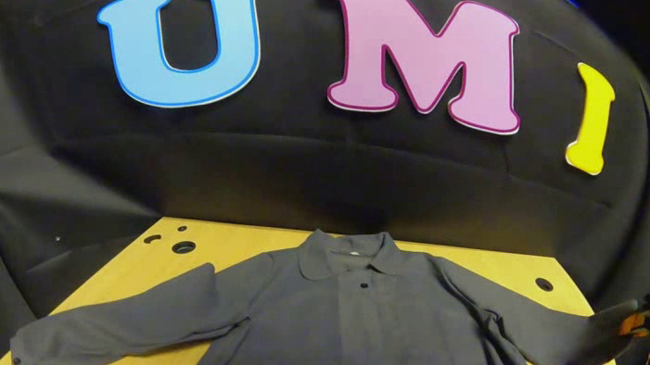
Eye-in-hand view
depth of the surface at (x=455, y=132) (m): 0.512
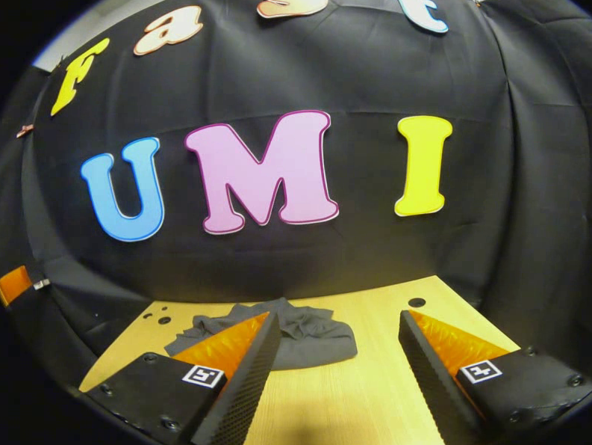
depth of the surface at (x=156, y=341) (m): 0.558
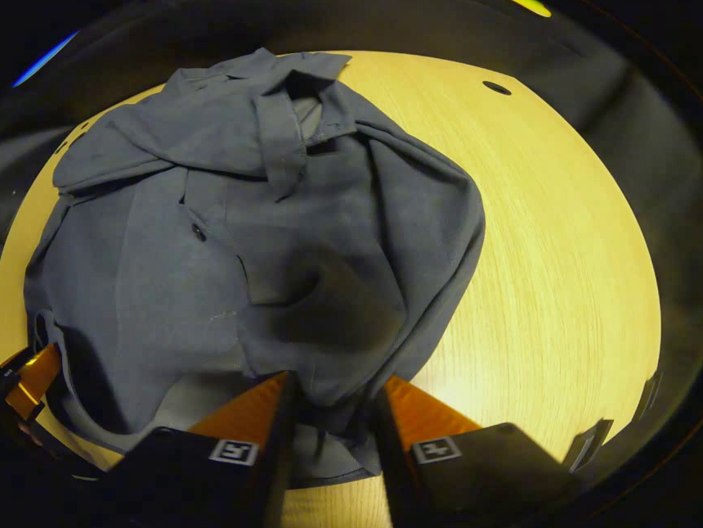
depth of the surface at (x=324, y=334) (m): 0.133
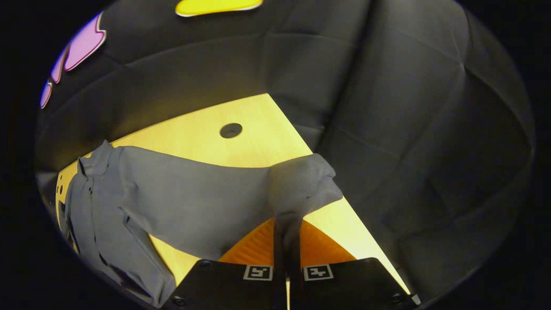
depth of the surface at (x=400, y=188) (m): 0.426
